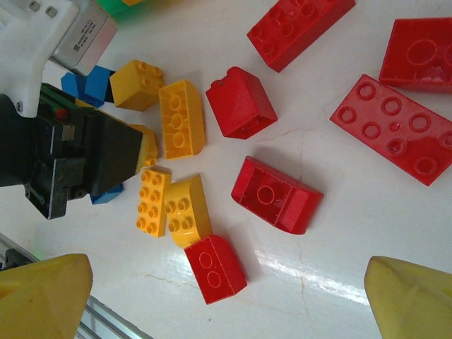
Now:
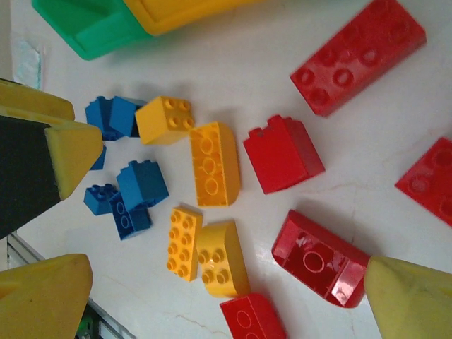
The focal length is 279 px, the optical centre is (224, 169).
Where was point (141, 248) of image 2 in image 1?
[113, 214]
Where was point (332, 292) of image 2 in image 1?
[281, 220]
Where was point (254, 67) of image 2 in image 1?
[219, 33]
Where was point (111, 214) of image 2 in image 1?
hidden
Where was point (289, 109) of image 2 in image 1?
[247, 66]
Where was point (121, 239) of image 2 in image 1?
[93, 203]
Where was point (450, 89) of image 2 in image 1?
[373, 40]
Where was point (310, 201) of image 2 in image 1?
[265, 148]
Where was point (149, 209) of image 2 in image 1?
hidden
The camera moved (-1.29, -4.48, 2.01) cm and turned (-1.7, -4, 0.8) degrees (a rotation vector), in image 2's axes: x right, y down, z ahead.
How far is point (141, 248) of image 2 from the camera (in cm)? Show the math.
Same point in image 1: (113, 214)
Lens distortion: small
Without the rotation = (113, 214) rotated by (1.7, 4, -0.8) degrees = (136, 206)
Parallax in y = 206 - 248 = -42 px
Pixels from centre = 206 - 169 = 37 px
Depth = (focal length × move down - pixels from centre × move ahead) / parallax = (279 × (-4.48) - 37 × 2.01) / (-42) = (-1249.92 - 74.37) / (-42) = -1324.29 / (-42) = 31.5 cm
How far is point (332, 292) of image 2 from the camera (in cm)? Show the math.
Same point in image 1: (281, 220)
Lens distortion: small
Without the rotation = (281, 220) rotated by (1.7, 4, -0.8) degrees = (302, 211)
Parallax in y = 211 - 292 = -81 px
Pixels from centre = 211 - 169 = 42 px
Depth = (focal length × move down - pixels from centre × move ahead) / parallax = (279 × (-4.48) - 42 × 2.01) / (-81) = (-1249.92 - 84.42) / (-81) = -1334.34 / (-81) = 16.5 cm
